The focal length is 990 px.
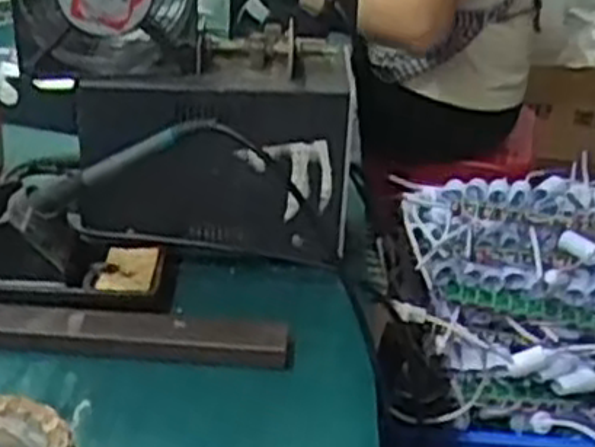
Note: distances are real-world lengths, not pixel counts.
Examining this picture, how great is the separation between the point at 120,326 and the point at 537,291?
2.179 ft

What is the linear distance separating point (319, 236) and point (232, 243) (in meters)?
0.07

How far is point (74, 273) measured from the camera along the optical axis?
2.208 ft

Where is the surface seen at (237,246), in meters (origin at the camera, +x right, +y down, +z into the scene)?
(-0.042, 0.016, 0.688)

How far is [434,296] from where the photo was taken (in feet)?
3.81

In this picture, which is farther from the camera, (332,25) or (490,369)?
(490,369)

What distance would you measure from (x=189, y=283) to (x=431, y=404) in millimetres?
487

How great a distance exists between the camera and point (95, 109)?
0.64 metres

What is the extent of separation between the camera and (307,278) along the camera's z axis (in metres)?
0.68

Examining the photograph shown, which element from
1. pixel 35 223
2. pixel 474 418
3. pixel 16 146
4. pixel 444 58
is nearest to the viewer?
pixel 35 223

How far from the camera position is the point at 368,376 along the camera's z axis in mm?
592

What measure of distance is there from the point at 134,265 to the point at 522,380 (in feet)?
1.96

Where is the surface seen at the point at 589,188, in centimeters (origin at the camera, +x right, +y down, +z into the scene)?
(36.1, -4.3, 123.7)

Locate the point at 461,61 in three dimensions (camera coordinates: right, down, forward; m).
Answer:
(0.229, -0.225, 1.388)

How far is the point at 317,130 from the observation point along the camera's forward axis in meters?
0.65

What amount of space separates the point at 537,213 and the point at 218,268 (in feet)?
2.00

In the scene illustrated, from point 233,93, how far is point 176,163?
5.8 centimetres

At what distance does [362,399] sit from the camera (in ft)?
1.86

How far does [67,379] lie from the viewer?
57.8 centimetres

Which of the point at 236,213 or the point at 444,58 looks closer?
the point at 236,213

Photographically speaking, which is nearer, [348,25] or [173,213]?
[173,213]

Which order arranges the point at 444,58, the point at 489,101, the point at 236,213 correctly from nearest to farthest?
1. the point at 236,213
2. the point at 444,58
3. the point at 489,101

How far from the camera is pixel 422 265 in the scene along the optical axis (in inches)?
45.40
